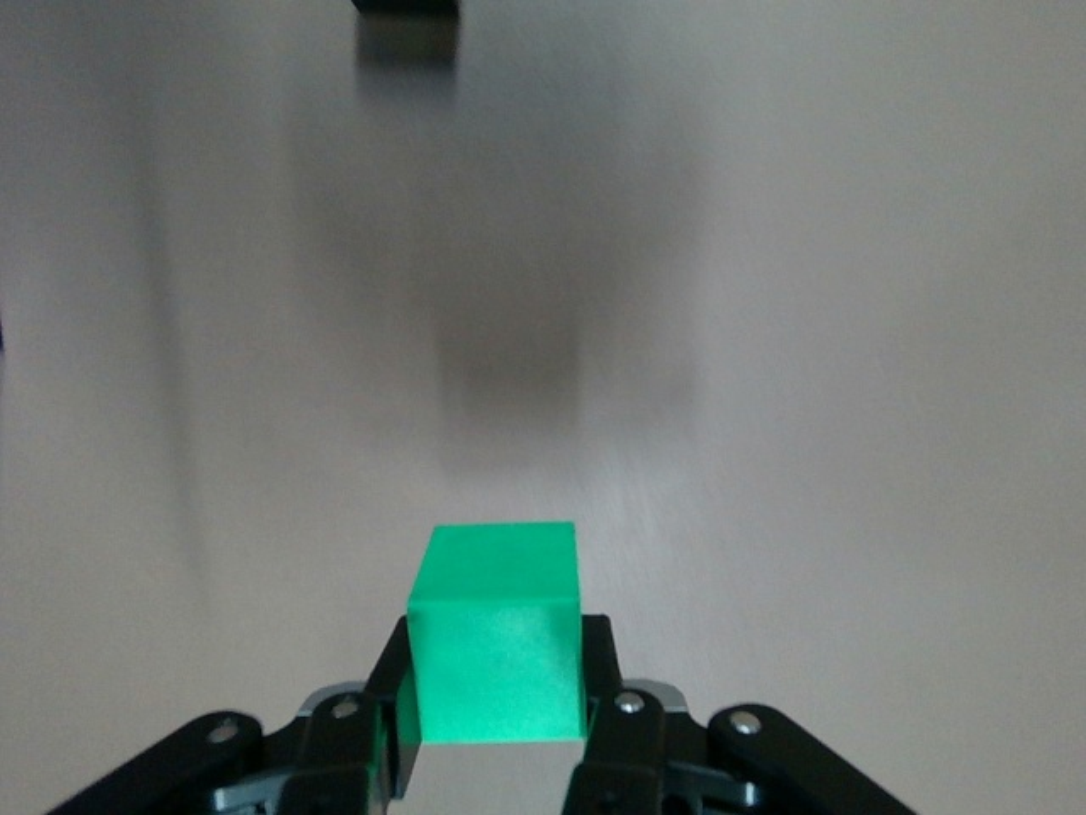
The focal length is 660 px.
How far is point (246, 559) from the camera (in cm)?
25.6
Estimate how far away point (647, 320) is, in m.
0.233
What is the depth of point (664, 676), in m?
0.257
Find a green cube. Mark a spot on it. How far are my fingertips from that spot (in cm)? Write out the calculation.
Where the fingertips would meet: pixel (503, 649), depth ≈ 16.4 cm
Green cube: pixel (496, 595), depth ≈ 13.1 cm
Ahead = object depth − fingertip depth = 13.1 − 16.4 = -3.3 cm
Right of the fingertips ≈ 0.1 cm
Down from the fingertips ≈ -2.3 cm
Total distance = √(ahead² + right² + down²) = √((-3.3)² + 0.1² + (-2.3)²) = 4.0 cm
